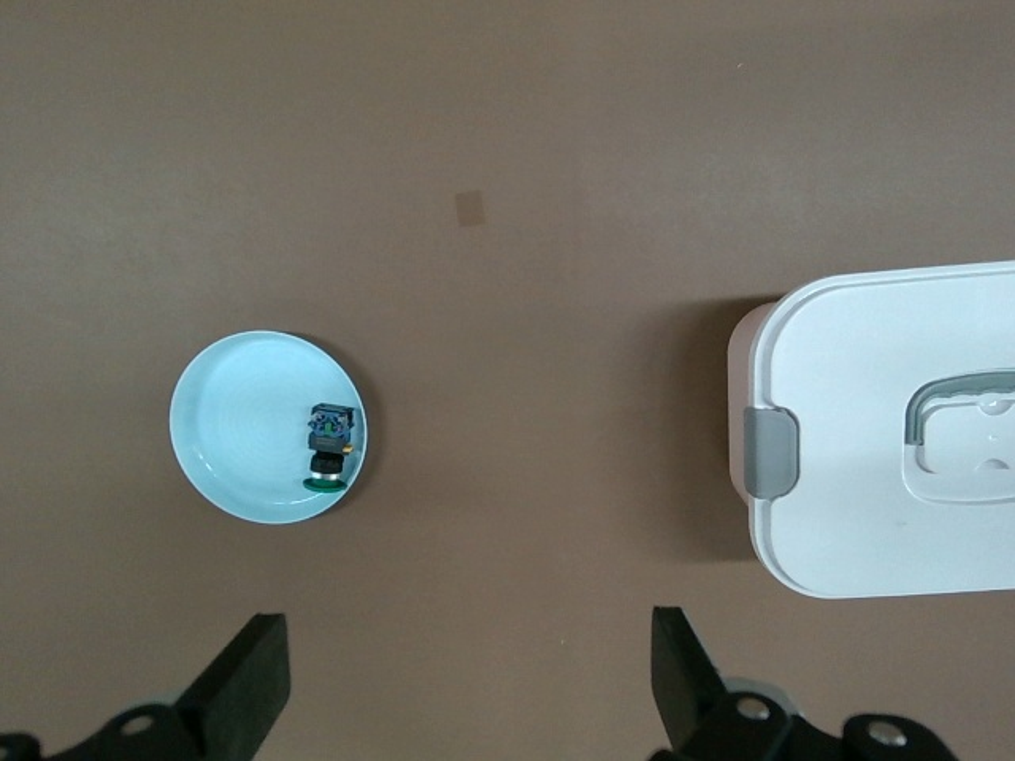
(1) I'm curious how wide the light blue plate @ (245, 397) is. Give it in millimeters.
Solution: Maybe 182 millimeters.
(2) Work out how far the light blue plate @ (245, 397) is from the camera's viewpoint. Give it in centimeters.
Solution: Estimated at 57.8 centimeters.
